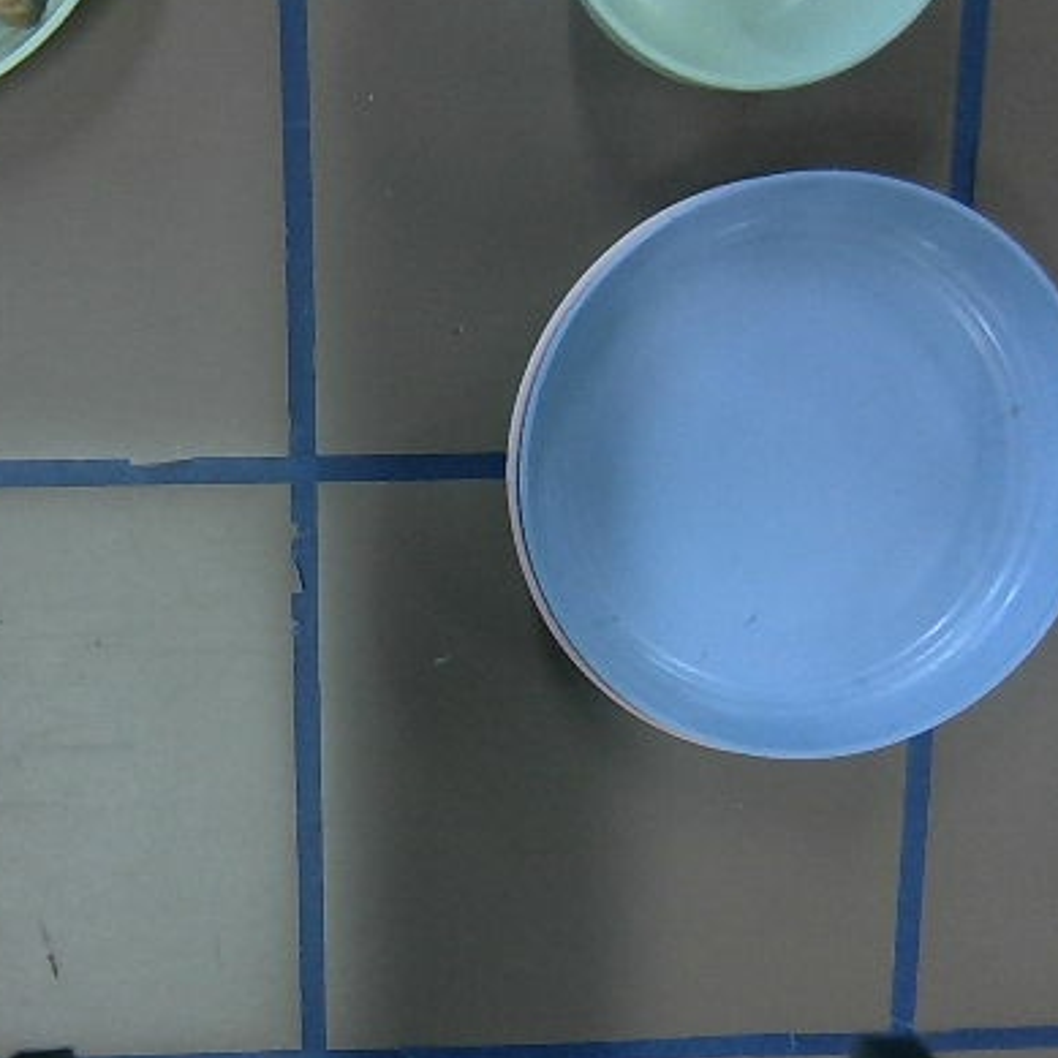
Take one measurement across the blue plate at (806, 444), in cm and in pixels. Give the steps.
True size ≈ 20.4 cm
Edge pixels: (806, 172), (806, 757)
Size in pixels = 757 − 172 = 585 px
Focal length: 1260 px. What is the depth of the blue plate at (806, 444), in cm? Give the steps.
Depth = focal length × true size / size in pixels = 1260 × 20.4 / 585 = 43.9 cm
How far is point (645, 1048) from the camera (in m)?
0.519
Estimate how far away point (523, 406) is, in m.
0.442
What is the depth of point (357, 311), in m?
0.463
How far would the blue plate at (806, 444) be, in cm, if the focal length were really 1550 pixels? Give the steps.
Depth = focal length × true size / size in pixels = 1550 × 20.4 / 585 = 54.1 cm
